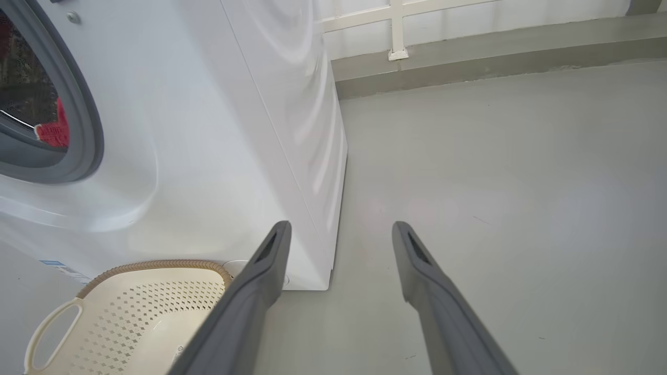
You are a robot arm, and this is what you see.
Query: Which is further into the scene, point (253, 235) or point (209, 74)?
Result: point (253, 235)
Query: Point (46, 195) — depth? I need it in millimeters.
Result: approx. 326mm
Query: Say the depth of point (530, 112). I need it in millimeters.
Result: approx. 654mm
Query: Find the depth of point (385, 88). I need it in millimeters.
Result: approx. 881mm
Query: camera to point (63, 333) distance pls
I need it in millimeters.
Result: approx. 343mm
Query: Say the depth of point (330, 95). I need it in millimeters.
Result: approx. 516mm
